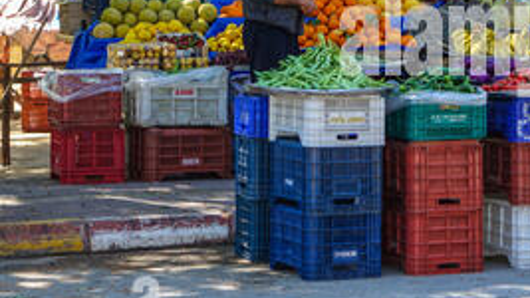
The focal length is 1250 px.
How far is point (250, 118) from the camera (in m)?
7.785
